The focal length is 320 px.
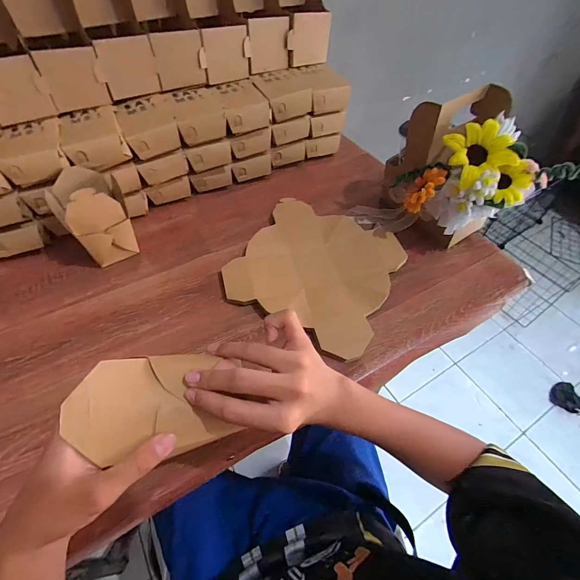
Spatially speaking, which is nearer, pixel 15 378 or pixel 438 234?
pixel 15 378

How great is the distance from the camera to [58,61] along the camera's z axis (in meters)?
0.53

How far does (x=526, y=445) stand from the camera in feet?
3.54

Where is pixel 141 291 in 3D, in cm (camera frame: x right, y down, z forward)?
(-24.7, 0.2, 53.4)

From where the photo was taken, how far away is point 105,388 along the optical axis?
247mm

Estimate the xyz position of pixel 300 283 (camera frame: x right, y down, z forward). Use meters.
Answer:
(0.018, -0.011, 0.528)

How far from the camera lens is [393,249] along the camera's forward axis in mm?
555

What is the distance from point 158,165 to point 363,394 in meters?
0.55

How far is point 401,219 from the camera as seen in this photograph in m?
0.61

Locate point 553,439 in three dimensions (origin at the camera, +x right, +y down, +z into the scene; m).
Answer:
(0.905, 0.515, 1.108)

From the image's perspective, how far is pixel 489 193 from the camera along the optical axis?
473mm

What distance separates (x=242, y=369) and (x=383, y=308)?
30.7 cm

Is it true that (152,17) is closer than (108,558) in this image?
Yes

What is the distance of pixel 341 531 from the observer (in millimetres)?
472

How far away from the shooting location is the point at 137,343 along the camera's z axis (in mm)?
480

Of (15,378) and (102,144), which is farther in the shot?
(102,144)

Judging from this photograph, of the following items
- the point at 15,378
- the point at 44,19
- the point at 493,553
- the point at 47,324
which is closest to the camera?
the point at 493,553

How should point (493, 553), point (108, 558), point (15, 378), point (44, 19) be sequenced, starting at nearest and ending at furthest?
1. point (493, 553)
2. point (15, 378)
3. point (44, 19)
4. point (108, 558)

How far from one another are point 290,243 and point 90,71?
0.46 meters

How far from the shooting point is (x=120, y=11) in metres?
0.57

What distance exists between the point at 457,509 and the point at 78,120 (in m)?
0.78

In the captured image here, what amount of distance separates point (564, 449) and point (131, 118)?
61.99 inches

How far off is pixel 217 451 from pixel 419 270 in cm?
42.3
